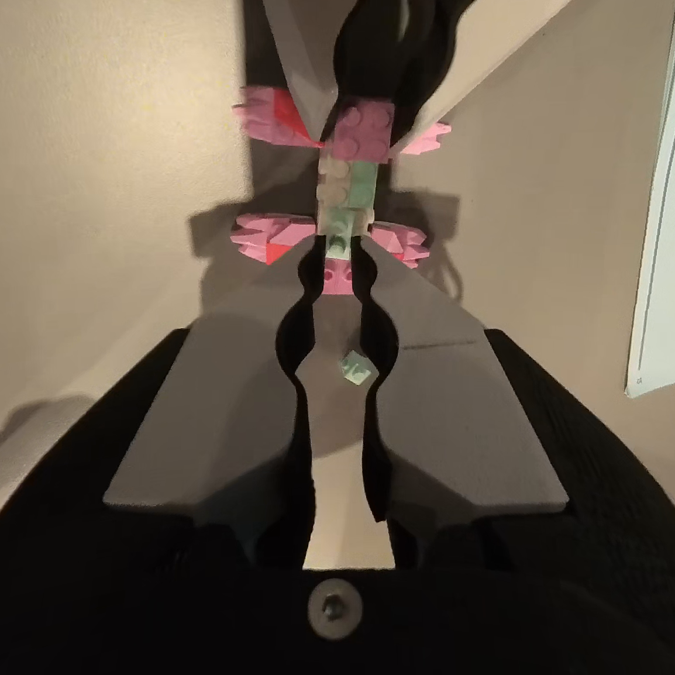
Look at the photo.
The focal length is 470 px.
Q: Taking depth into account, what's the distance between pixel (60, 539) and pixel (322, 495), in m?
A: 0.184 m.
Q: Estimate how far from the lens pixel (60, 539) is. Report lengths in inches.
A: 2.5 in.
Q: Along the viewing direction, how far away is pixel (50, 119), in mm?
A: 134 mm.
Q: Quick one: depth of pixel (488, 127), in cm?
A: 15.5 cm.
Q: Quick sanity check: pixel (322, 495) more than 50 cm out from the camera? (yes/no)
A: No.
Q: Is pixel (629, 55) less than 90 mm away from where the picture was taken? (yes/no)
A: No.
